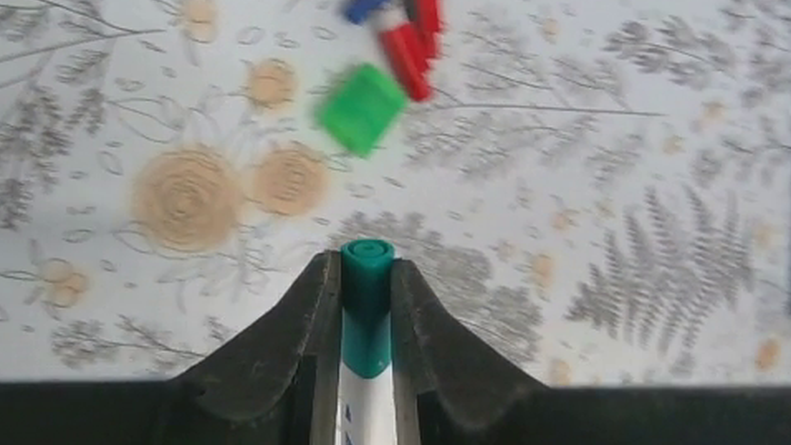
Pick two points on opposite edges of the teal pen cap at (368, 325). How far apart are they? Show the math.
Actual size ≈ 3.3 cm
Endpoints: (368, 240), (368, 378)
Size in pixels = 378 - 240 = 138 px
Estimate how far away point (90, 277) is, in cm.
23.1
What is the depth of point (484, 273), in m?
0.310
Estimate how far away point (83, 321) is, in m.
0.231
